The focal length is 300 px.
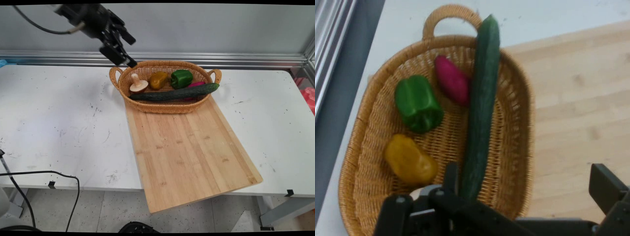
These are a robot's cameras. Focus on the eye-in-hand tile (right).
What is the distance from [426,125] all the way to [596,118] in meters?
0.27

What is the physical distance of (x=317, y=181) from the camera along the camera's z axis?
568mm

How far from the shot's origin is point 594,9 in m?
0.59

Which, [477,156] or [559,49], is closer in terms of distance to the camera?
[477,156]

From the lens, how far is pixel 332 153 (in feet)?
1.90

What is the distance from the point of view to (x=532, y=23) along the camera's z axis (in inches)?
23.30

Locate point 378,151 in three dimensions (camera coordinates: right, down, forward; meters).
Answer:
(-0.151, 0.054, 0.478)

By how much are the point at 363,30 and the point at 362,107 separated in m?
0.29

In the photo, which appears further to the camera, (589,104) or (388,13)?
(388,13)

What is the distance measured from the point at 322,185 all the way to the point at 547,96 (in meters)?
0.45

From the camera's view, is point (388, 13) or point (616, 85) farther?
point (388, 13)

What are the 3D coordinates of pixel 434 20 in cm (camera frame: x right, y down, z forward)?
(-6.0, -15.2, 46.6)

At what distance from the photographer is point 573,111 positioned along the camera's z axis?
1.597 ft

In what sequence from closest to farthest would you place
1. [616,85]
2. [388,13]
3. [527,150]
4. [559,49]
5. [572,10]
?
[527,150]
[616,85]
[559,49]
[572,10]
[388,13]

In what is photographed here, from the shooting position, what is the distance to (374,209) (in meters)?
0.44

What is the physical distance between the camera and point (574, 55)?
0.53 m

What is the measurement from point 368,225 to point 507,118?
260mm

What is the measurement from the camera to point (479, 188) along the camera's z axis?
418mm

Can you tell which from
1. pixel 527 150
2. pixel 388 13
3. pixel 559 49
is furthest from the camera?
pixel 388 13

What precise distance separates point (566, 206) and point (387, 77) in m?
0.34

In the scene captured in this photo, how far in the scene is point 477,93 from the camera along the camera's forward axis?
1.416 ft

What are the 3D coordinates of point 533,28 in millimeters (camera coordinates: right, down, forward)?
(120, -175, 586)

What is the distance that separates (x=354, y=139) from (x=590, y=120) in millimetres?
362
